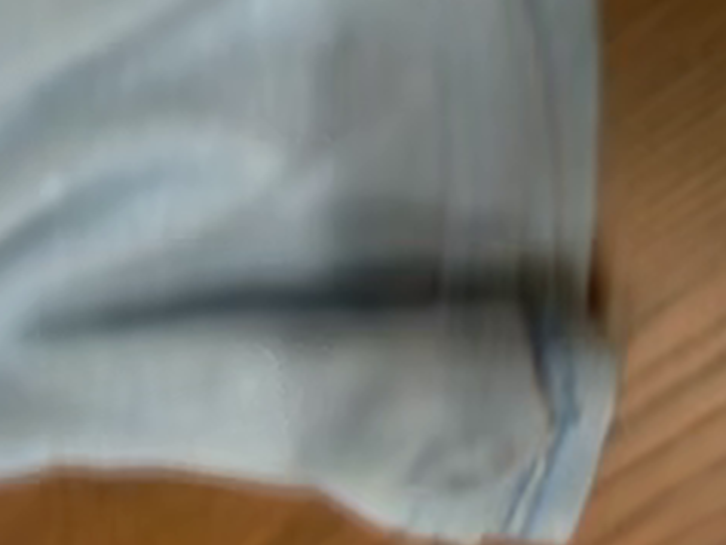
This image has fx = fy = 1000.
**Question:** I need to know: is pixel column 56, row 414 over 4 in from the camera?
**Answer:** Yes.

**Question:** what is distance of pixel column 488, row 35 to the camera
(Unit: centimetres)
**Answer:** I'd estimate 16.9 cm.

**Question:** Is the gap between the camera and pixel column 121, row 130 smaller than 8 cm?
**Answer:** No.

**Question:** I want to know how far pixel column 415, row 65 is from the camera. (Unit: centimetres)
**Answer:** 17.4 cm, roughly.

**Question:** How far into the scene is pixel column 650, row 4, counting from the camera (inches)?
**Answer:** The camera is 6.5 in from pixel column 650, row 4.

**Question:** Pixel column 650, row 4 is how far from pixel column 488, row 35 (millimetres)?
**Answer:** 28 mm

